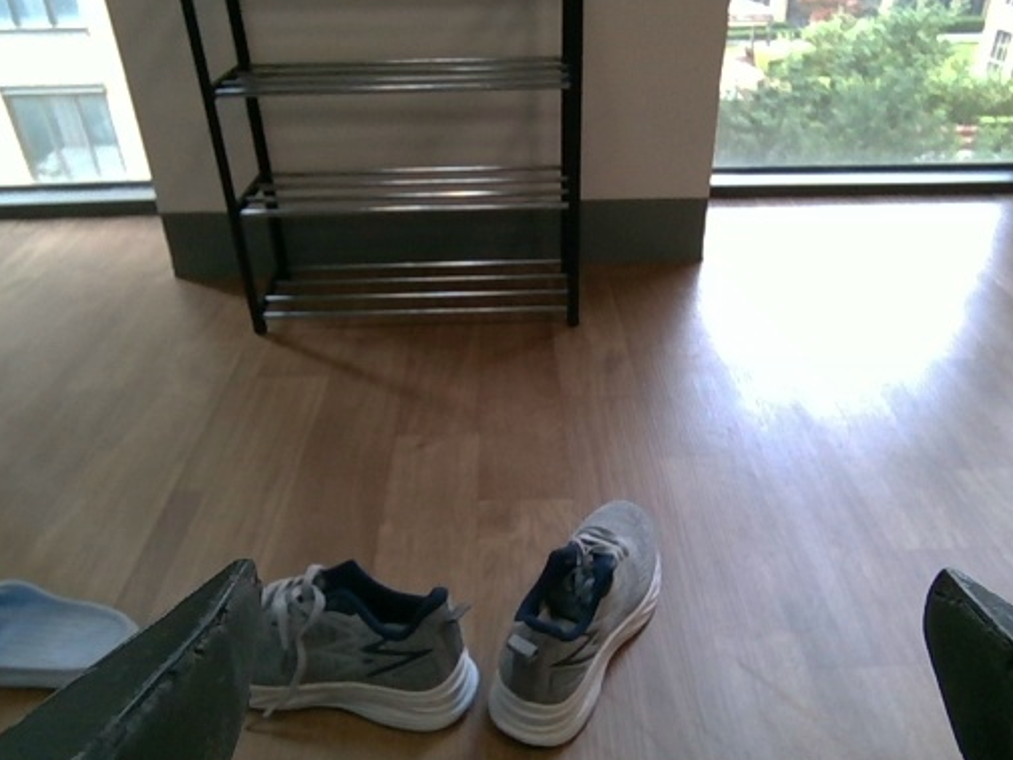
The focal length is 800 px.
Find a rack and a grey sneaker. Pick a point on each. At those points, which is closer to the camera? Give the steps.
Rack: pixel (423, 284), depth ≈ 137.0 cm
Grey sneaker: pixel (593, 596), depth ≈ 64.3 cm
Comparison: 64.3 < 137.0
Answer: grey sneaker
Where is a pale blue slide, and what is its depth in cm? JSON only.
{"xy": [9, 632], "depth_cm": 70.3}
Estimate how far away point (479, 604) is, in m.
0.77
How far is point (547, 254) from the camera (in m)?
1.41
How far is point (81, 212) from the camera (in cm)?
165.6
